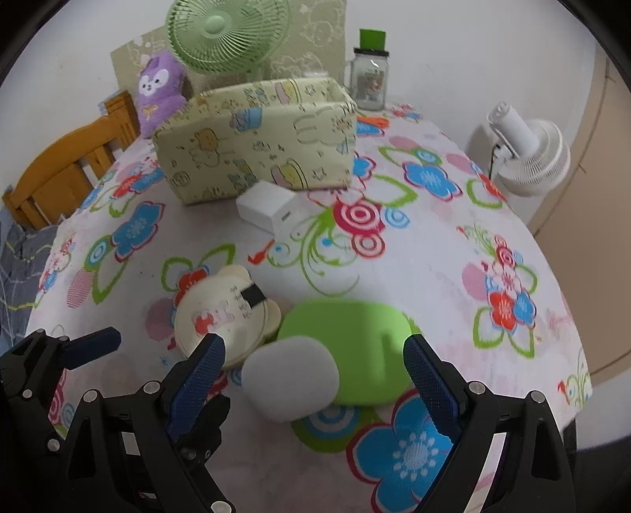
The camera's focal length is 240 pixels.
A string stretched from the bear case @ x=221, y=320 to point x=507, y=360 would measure 0.227 metres.
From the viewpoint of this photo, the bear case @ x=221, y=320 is 0.161 metres away.
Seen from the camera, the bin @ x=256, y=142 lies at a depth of 0.193 metres.
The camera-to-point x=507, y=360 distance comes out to 0.140 metres.
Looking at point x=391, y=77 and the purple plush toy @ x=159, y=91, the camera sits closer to the purple plush toy @ x=159, y=91.
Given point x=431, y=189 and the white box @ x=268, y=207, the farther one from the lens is point x=431, y=189.
